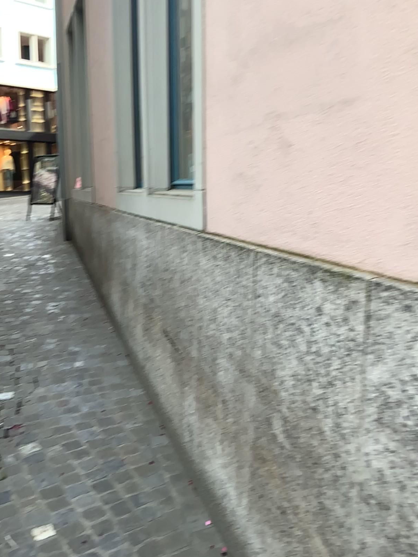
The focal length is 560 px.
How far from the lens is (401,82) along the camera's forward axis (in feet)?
3.58

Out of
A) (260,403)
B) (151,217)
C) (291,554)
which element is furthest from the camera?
(151,217)

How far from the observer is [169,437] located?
2.79 m

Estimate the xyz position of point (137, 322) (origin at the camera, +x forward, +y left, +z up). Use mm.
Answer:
(3330, 423, -261)

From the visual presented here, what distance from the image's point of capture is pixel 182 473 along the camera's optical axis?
8.44ft

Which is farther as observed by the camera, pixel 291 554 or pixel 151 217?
pixel 151 217

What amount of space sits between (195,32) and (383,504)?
1.99 meters

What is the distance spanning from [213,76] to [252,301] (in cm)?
89

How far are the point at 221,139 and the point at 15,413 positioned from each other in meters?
2.10

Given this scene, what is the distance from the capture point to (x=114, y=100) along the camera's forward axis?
432 cm

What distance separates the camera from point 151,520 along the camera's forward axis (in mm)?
2297

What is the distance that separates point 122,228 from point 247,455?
2239 mm

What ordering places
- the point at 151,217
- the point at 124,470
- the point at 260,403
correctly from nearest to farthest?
1. the point at 260,403
2. the point at 124,470
3. the point at 151,217

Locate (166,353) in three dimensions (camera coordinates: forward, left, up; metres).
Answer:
(2.74, 0.21, -0.37)

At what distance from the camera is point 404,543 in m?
1.10

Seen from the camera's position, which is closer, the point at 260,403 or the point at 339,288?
the point at 339,288

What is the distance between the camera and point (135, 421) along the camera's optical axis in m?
3.12

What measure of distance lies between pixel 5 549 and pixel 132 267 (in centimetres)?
171

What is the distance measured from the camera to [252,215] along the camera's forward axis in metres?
1.80

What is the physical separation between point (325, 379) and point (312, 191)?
478mm

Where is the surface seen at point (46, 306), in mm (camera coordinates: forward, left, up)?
(5027, 1458, -251)

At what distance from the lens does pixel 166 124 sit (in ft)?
10.9

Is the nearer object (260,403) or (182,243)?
(260,403)
